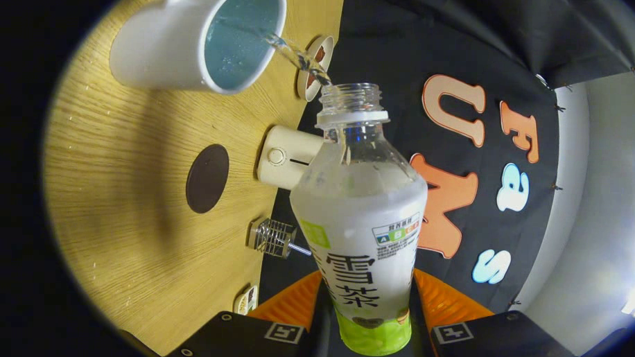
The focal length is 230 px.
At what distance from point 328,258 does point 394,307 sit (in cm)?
5.5

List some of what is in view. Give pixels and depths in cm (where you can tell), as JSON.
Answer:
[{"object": "dark round coaster", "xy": [208, 179], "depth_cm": 27.4}, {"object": "bottle", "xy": [360, 222], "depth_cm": 7.6}, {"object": "thin stream", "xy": [297, 55]}, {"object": "white cup", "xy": [192, 35]}]

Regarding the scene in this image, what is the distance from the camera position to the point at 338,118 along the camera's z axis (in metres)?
0.085

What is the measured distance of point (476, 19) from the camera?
54.3 cm

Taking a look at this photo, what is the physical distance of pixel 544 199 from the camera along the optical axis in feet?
2.389

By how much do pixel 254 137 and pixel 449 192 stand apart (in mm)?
635

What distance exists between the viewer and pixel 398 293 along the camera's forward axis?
0.098 metres

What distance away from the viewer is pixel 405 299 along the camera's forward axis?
0.104 meters

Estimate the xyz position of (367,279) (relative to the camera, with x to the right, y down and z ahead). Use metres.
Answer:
(0.020, 0.052, 0.090)

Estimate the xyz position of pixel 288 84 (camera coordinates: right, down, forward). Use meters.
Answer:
(-0.073, -0.228, 0.450)

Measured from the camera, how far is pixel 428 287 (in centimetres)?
10.2

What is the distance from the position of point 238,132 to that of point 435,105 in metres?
0.675

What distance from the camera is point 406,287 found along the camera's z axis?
100 millimetres

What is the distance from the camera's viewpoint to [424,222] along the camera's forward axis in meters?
0.665

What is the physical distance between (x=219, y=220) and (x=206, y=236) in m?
0.041

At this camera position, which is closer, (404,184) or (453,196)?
(404,184)

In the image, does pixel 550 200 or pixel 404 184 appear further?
pixel 550 200

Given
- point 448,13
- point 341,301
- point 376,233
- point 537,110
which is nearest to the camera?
point 376,233
